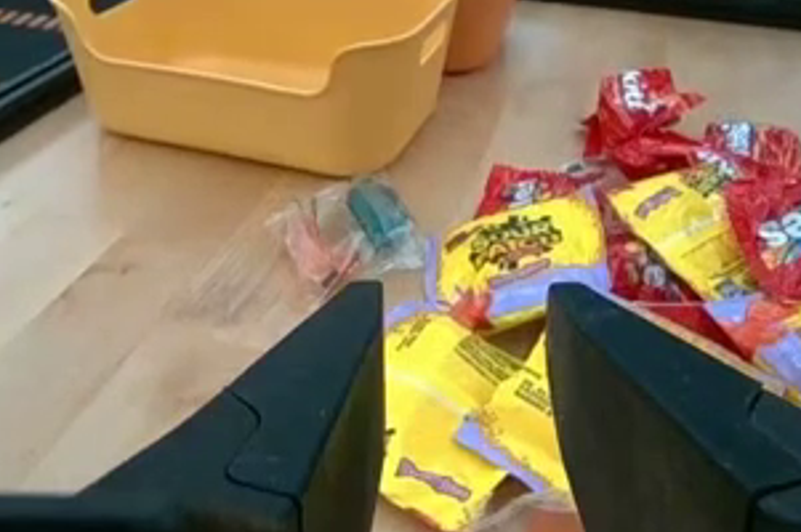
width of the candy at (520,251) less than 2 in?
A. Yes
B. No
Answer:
B.
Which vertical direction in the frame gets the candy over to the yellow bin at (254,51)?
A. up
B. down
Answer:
A.
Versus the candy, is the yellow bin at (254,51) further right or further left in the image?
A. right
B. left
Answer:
B.
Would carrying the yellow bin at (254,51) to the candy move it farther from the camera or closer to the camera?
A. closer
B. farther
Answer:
A.
